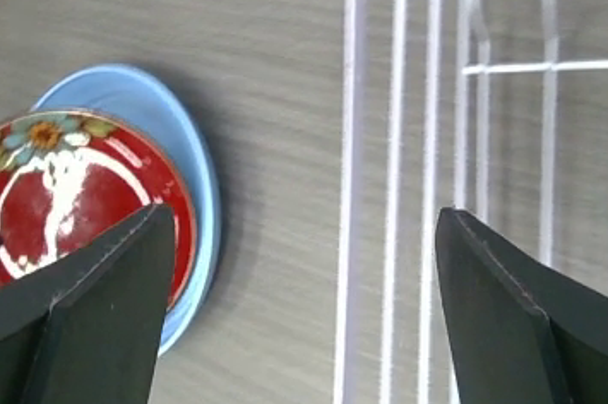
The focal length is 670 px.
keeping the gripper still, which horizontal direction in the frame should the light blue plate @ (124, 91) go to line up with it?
right
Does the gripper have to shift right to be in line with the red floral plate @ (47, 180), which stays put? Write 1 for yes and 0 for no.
0
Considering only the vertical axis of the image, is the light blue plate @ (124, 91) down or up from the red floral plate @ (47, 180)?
up
